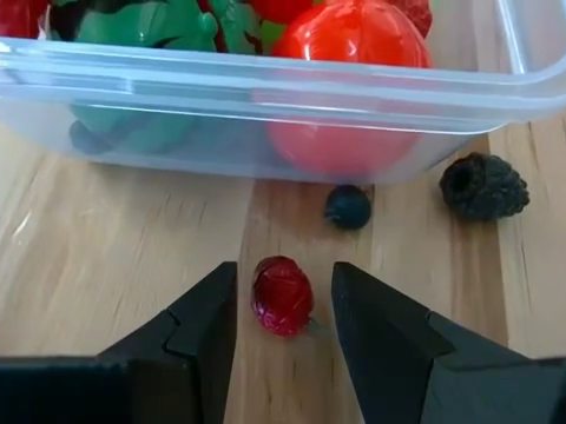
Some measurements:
Which is closer to where the photo was taken from, the spot at (x=354, y=262) or the spot at (x=493, y=133)? -> the spot at (x=354, y=262)
The spot at (x=114, y=318) vs the spot at (x=466, y=333), which is nearer the lens? -> the spot at (x=466, y=333)
Estimate the camera's range to the spot at (x=45, y=167). A rough figure will do. -> 0.14 m
distance from camera to the spot at (x=58, y=348)? A rough figure will do. -> 0.11 m
distance camera the spot at (x=15, y=344)
A rough figure will do. -> 0.11 m
Roughly how far is the spot at (x=114, y=318) from the spot at (x=58, y=348) in the actual scene? A rough figure will do. -> 0.02 m
